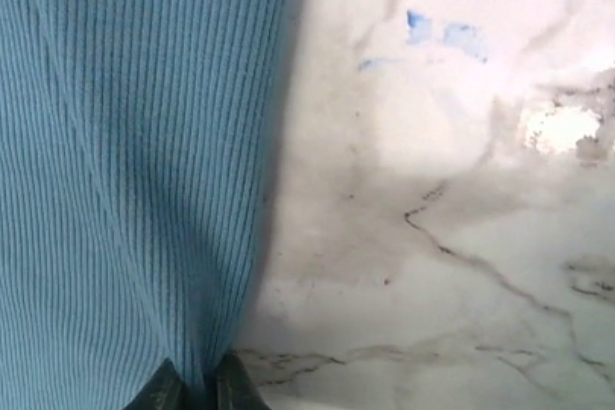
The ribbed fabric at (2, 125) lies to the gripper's left.
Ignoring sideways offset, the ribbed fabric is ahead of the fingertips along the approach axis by 33 mm.
